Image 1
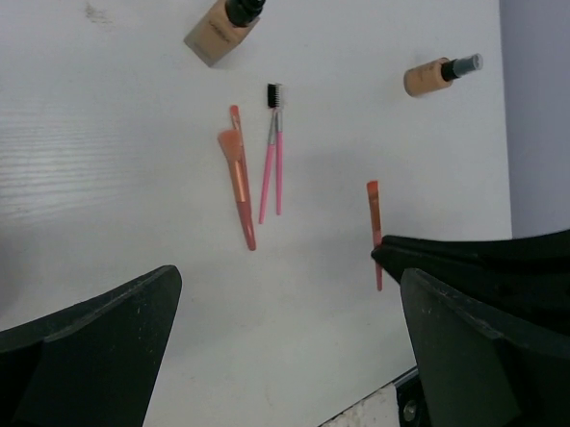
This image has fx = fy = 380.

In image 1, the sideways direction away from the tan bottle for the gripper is left.
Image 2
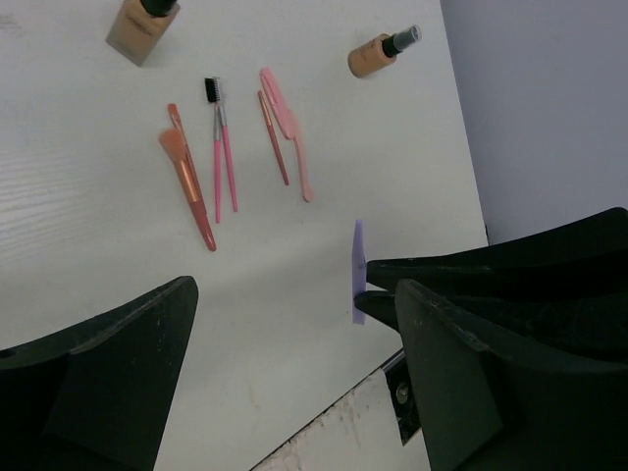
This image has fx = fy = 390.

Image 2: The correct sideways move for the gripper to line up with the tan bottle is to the left.
